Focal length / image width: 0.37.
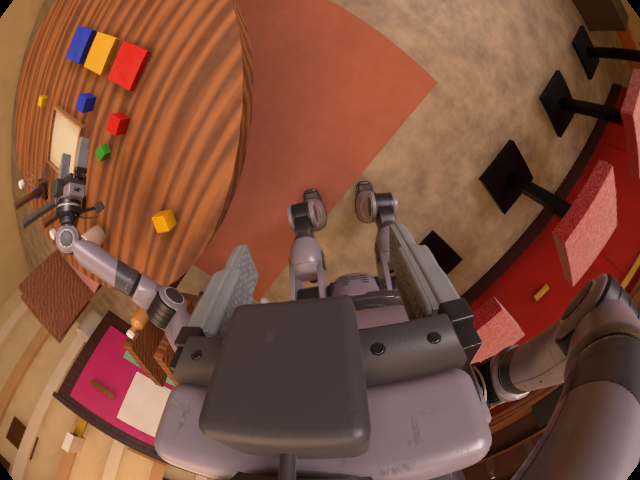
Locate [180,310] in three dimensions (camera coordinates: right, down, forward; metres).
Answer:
(-0.306, 0.155, 0.437)

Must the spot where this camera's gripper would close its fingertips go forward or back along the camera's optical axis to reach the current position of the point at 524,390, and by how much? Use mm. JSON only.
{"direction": "forward", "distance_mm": 34}

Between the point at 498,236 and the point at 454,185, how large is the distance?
64.8 cm

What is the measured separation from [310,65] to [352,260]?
1.198 meters

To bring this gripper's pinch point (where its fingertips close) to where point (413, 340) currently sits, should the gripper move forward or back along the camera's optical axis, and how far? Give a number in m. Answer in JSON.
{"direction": "back", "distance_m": 0.096}

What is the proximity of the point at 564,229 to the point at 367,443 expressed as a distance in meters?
1.061

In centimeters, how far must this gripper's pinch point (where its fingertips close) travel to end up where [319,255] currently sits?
61.6

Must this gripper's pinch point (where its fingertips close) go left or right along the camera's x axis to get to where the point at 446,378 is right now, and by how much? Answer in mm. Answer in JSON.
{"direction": "right", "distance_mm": 34}

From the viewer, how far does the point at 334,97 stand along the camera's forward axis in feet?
3.395

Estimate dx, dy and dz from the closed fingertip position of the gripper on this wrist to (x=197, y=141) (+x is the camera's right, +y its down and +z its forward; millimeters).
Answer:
(-268, -224, 277)

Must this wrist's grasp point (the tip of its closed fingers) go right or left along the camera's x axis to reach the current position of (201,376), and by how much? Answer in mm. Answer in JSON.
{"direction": "left", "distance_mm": 38}

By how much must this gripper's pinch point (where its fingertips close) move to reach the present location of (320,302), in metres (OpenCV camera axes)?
(0.000, 0.007, -0.104)

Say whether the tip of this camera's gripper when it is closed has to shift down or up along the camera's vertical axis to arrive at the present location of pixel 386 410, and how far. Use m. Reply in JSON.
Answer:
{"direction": "down", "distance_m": 0.033}

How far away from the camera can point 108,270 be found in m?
0.351

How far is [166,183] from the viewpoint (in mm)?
481

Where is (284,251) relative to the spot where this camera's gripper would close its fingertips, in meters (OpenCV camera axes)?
(-0.228, 0.066, 1.339)

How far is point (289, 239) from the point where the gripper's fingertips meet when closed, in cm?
130.8

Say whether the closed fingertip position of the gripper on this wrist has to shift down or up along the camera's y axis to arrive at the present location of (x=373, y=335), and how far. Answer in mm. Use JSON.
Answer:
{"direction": "down", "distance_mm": 21}

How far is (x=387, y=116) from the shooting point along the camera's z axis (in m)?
1.077

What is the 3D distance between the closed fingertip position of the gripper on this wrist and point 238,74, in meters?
0.431
